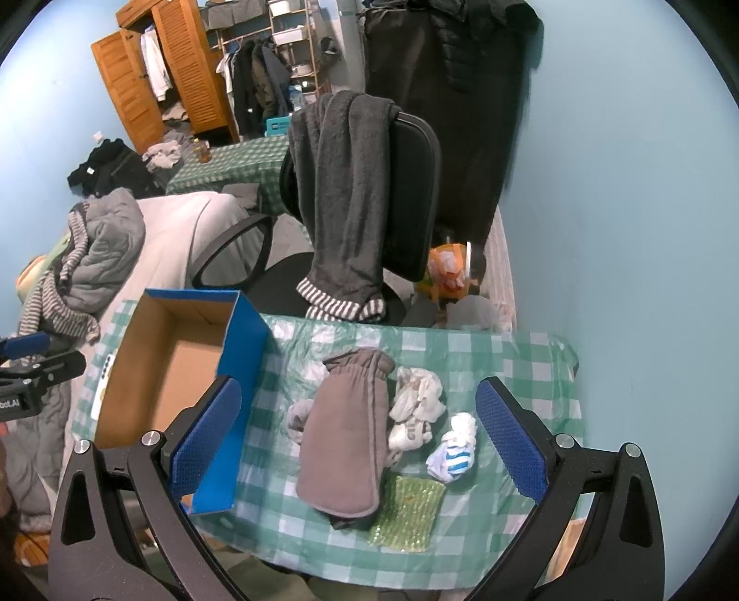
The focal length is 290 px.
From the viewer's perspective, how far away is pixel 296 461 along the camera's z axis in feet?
1.126

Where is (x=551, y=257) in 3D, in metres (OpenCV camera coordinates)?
(0.425, -0.091, 0.514)

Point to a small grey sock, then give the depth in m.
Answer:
(298,419), 0.329 m

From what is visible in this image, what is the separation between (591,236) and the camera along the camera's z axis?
1.149ft

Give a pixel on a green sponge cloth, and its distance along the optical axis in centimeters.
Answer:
(407,518), 27.6 centimeters

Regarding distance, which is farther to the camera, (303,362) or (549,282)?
(549,282)

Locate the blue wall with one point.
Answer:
(624, 231)

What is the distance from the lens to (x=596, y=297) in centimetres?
33.1

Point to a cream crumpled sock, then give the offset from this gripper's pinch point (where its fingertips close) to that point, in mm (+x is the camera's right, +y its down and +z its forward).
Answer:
[416,407], offset (73, 98, 204)

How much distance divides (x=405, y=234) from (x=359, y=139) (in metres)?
0.220

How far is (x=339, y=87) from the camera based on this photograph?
193.6 centimetres

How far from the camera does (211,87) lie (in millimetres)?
1567

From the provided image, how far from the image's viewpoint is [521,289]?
2.312 ft

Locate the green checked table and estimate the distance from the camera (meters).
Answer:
(508, 365), 0.379 meters

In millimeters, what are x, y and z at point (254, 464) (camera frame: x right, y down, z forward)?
(-149, 238, 343)

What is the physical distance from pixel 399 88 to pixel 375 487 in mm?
987

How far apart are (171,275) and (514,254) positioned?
1.243 m

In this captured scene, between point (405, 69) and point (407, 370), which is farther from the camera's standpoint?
point (405, 69)

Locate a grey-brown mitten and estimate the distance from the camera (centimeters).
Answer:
(344, 439), 29.5 centimeters

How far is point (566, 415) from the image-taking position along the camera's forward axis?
313 millimetres

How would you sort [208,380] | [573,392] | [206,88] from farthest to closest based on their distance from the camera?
[206,88] > [208,380] > [573,392]

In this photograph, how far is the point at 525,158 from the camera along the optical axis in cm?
64.7

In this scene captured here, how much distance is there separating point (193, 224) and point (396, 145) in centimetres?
98.7
